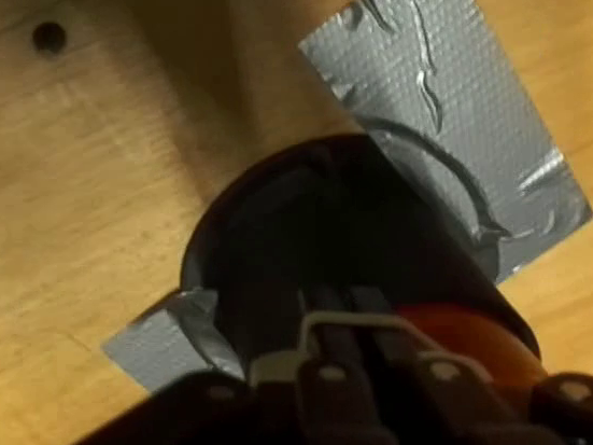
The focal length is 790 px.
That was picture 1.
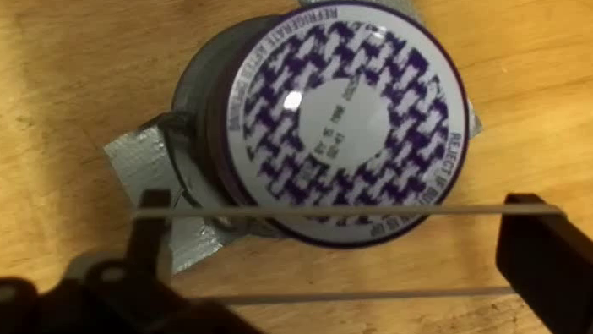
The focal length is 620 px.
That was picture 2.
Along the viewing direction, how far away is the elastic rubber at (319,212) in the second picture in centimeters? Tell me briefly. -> 16.1 centimeters or so.
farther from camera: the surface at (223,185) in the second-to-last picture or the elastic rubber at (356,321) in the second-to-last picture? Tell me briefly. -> That's the surface at (223,185) in the second-to-last picture.
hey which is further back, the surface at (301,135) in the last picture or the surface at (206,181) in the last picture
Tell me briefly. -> My answer is the surface at (206,181) in the last picture.
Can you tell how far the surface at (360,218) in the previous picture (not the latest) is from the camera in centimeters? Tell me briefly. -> It's roughly 24.0 centimeters from the lens.
